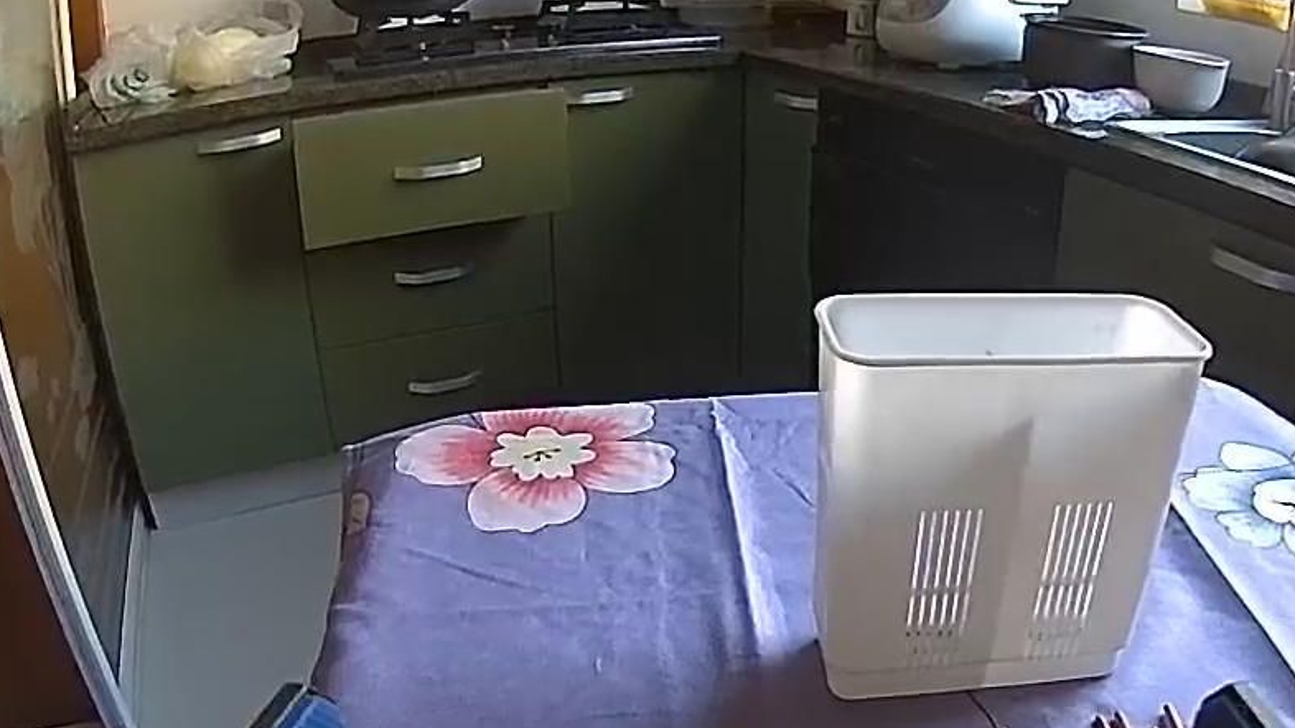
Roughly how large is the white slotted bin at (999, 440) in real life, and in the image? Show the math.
Real span ≈ 16.2 cm
Edge pixels: (1012, 295), (1012, 684)
Span in pixels = 684 - 295 = 389 px
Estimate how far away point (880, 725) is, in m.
0.398
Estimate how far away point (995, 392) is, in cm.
34.4
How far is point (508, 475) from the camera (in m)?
0.571
